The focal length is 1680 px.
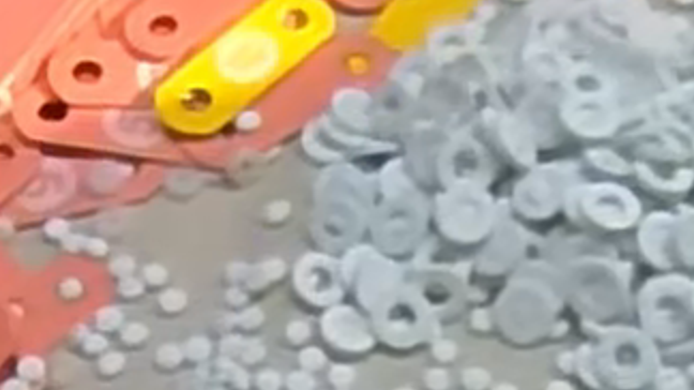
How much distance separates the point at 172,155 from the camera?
1.568 feet

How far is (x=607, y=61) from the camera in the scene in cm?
47.3

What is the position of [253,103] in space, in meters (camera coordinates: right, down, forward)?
(-0.027, -0.026, 0.484)

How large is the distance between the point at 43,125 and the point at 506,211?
0.445 ft

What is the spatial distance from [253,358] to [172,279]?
3.6 cm

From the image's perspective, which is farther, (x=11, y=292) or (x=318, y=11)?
(x=318, y=11)

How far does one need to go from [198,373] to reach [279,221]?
53 millimetres

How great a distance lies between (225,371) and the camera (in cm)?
43.4

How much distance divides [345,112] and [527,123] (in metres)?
0.054

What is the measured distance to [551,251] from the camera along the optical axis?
1.453 feet

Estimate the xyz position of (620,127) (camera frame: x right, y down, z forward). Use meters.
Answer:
(0.072, -0.018, 0.450)

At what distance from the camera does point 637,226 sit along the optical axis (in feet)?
1.427

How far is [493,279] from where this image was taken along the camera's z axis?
0.445 meters

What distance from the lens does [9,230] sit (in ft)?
1.529

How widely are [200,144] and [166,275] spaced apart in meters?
0.044

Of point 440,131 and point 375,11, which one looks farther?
point 375,11

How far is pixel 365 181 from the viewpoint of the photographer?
1.513 feet

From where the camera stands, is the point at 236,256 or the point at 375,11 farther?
the point at 375,11

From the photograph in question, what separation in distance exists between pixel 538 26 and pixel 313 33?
0.217 feet

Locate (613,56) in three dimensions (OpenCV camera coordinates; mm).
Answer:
(75, -39, 474)

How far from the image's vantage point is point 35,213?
1.540ft
